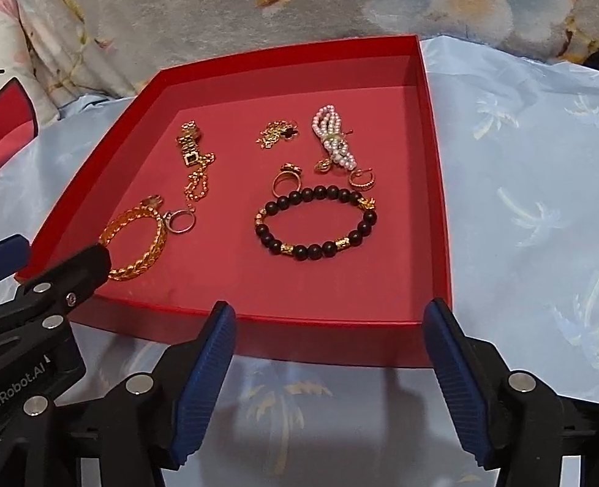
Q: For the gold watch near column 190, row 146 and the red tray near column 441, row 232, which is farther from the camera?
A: gold watch
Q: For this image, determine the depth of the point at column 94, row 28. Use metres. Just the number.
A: 0.393
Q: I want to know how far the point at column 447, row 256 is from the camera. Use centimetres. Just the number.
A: 13.8
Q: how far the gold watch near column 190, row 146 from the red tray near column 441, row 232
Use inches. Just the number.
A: 8.6
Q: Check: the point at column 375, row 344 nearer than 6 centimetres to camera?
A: no
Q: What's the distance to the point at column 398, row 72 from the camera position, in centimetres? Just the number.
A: 28.6
